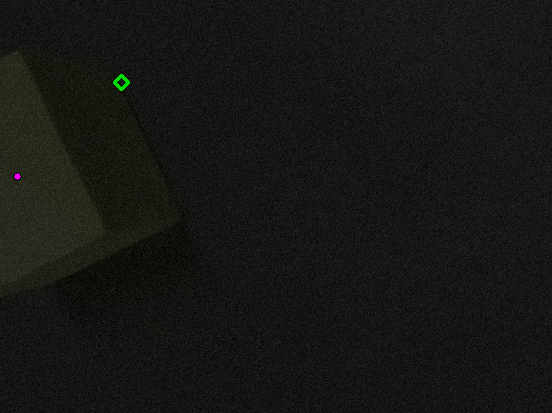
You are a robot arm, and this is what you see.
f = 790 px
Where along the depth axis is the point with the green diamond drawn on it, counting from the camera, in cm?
31.3 cm
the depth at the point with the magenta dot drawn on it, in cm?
26.1 cm
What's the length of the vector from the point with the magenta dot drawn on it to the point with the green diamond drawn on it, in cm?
6.7 cm
